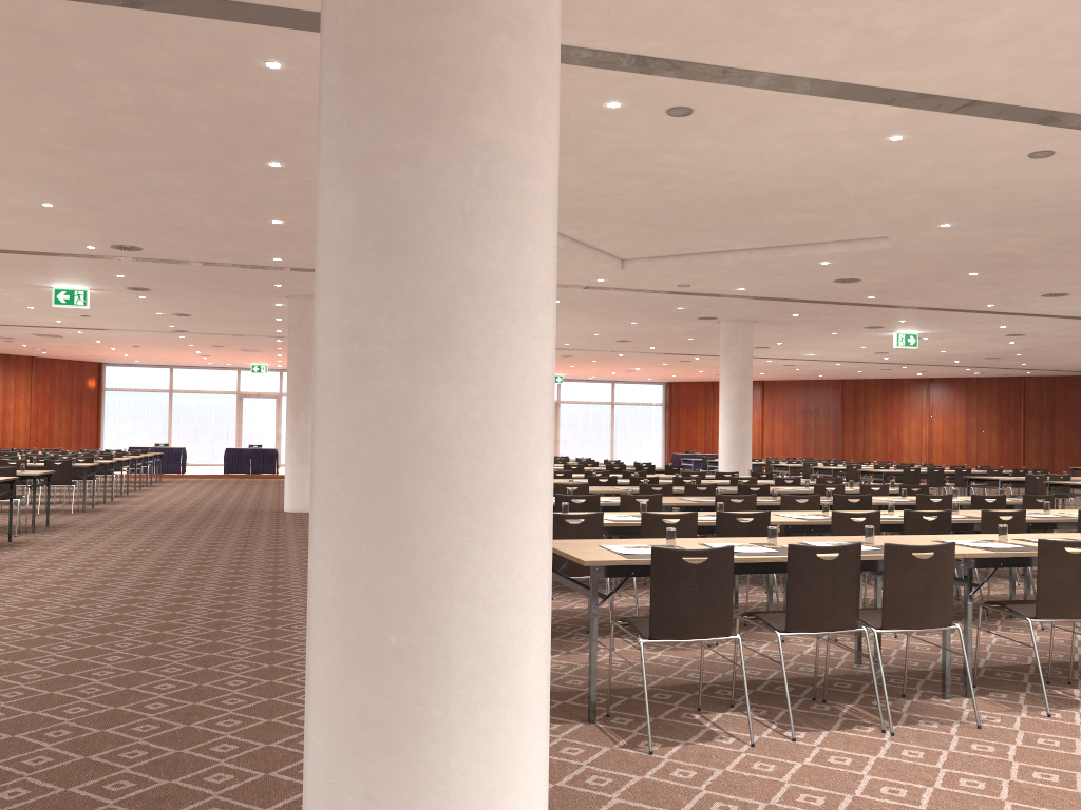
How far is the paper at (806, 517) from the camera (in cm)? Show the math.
Opposite edges: (775, 515), (830, 517)
Physical size ~ 45.8 cm
Size in the image = sqrt((830 - 775)**2 + (517 - 515)**2) = 55 px
Focal length ~ 940 px
Depth = focal length * physical size / size in the image = 940 * 45.8 / 55 = 782.8 cm
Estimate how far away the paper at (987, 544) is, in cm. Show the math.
Opposite edges: (942, 542), (1023, 546)
Physical size ~ 50.5 cm
Size in the image = sqrt((1023 - 942)**2 + (546 - 542)**2) = 81 px
Depth = focal length * physical size / size in the image = 940 * 50.5 / 81 = 586.0 cm
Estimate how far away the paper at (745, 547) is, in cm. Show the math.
Opposite edges: (710, 548), (777, 548)
Physical size ~ 38.5 cm
Size in the image = 777 - 710 = 67 px
Depth = focal length * physical size / size in the image = 940 * 38.5 / 67 = 540.1 cm
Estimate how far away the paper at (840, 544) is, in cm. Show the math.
Opposite edges: (801, 542), (880, 550)
Physical size ~ 47.1 cm
Size in the image = sqrt((880 - 801)**2 + (550 - 542)**2) = 79 px
Depth = focal length * physical size / size in the image = 940 * 47.1 / 79 = 560.4 cm
